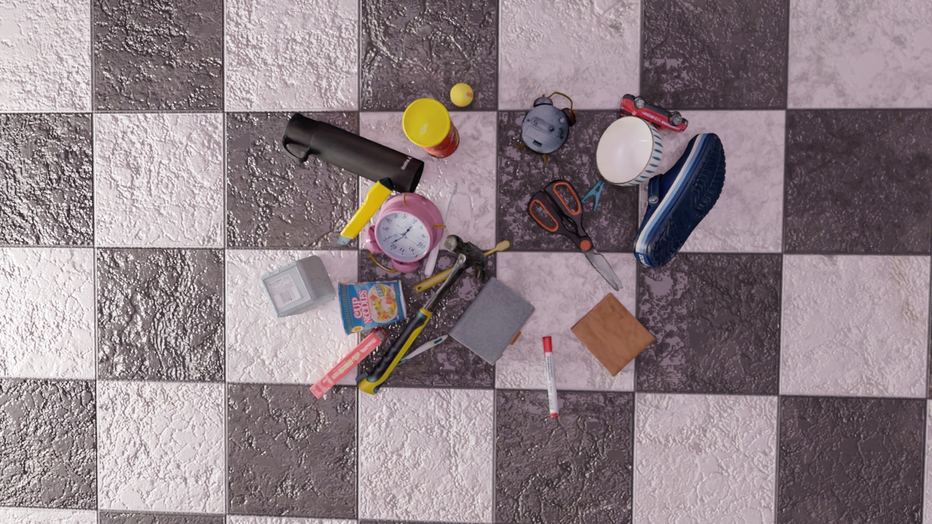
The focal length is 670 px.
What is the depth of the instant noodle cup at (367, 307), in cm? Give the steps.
Edges: (340, 307), (405, 307)
True span parallel to the image plane ≈ 11.5 cm
Span in pixels = 405 - 340 = 65 px
Distance from the camera = focal length · true span / span in pixels = 670 · 11.5 / 65 = 118.5 cm
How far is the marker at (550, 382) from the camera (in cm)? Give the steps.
Edges: (546, 336), (554, 418)
True span parallel to the image plane ≈ 14.7 cm
Span in pixels = √((554 - 546)² + (418 - 336)²) = 82 px
Distance from the camera = focal length · true span / span in pixels = 670 · 14.7 / 82 = 120.1 cm
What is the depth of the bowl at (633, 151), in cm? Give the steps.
Edges: (629, 116), (629, 185)
True span parallel to the image plane ≈ 11.8 cm
Span in pixels = 185 - 116 = 69 px
Distance from the camera = focal length · true span / span in pixels = 670 · 11.8 / 69 = 114.6 cm
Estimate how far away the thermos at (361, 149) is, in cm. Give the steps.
Edges: (284, 131), (419, 179)
True span parallel to the image plane ≈ 25.3 cm
Span in pixels = √((419 - 284)² + (179 - 131)²) = 143 px
Distance from the camera = focal length · true span / span in pixels = 670 · 25.3 / 143 = 118.5 cm
